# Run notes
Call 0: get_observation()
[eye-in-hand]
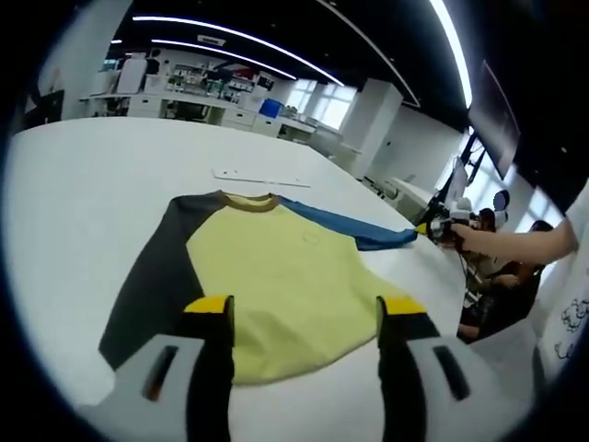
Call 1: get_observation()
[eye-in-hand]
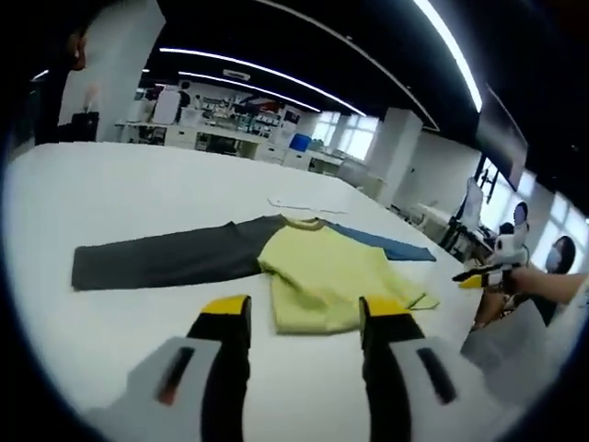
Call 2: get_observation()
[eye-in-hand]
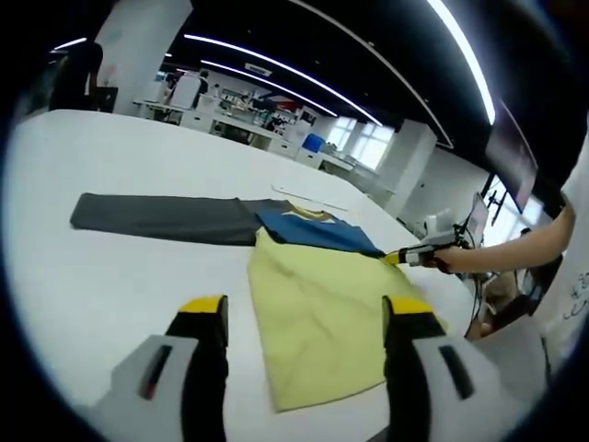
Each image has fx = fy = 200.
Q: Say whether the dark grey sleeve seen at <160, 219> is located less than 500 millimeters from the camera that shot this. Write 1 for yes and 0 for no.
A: 1
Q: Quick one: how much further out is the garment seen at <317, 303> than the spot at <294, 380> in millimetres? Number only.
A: 110
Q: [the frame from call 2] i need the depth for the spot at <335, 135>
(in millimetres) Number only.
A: 6246
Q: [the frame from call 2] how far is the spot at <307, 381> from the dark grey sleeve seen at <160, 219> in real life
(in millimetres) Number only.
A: 283
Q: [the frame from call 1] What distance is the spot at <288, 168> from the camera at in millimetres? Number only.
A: 1147
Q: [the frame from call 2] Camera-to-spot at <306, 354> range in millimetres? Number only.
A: 163
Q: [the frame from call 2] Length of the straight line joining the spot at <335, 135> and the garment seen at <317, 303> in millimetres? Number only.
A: 6765
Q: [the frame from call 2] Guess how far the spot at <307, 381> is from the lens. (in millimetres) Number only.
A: 134
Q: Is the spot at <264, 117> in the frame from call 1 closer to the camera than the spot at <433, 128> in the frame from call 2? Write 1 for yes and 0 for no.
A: 0
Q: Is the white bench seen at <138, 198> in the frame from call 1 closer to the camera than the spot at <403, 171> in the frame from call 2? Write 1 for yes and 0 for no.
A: 1
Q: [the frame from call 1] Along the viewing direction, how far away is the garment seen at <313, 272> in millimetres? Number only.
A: 326
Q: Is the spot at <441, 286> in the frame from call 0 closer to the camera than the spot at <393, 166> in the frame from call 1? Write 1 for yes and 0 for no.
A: 1
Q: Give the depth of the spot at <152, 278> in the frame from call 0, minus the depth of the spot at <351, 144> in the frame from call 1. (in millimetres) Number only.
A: -5646
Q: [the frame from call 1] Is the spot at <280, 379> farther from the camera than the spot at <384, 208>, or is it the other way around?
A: spot at <384, 208>
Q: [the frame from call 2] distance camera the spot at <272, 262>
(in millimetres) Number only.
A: 272
